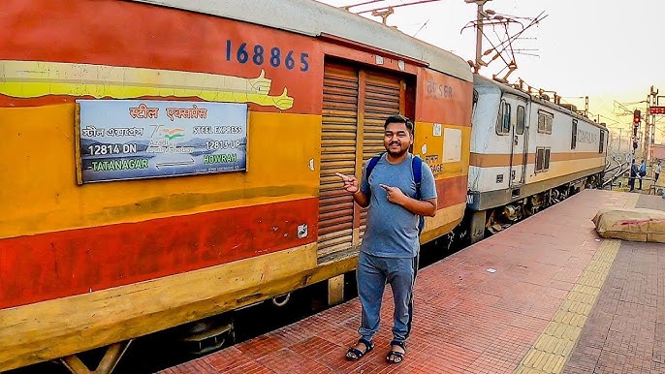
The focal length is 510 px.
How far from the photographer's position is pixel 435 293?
17.7 ft

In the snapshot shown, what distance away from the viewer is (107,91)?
9.53 ft

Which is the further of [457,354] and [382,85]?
[382,85]

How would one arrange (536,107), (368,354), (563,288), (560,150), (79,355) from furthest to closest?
(560,150) → (536,107) → (563,288) → (368,354) → (79,355)

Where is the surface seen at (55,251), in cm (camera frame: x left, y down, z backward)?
(152, 35, -280)

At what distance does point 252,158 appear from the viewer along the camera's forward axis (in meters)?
3.74

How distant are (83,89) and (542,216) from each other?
406 inches

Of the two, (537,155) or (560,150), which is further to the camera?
(560,150)

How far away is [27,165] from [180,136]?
2.92 ft

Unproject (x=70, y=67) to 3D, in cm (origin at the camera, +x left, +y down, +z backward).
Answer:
(142, -65, -277)

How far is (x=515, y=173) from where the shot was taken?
412 inches

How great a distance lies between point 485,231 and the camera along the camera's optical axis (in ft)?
32.9

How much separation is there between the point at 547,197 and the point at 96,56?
13.6 m

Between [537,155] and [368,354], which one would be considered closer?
[368,354]

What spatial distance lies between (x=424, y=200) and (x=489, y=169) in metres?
5.99

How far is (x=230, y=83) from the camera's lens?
3.54m

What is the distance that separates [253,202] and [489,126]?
627 centimetres

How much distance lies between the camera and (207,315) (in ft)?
12.1

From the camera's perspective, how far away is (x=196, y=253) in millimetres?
3463

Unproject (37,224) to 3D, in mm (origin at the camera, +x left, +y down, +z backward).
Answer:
(1571, 199, -2719)

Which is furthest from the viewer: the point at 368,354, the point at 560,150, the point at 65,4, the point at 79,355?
the point at 560,150

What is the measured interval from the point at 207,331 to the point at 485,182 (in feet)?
20.8

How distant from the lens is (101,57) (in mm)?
2873
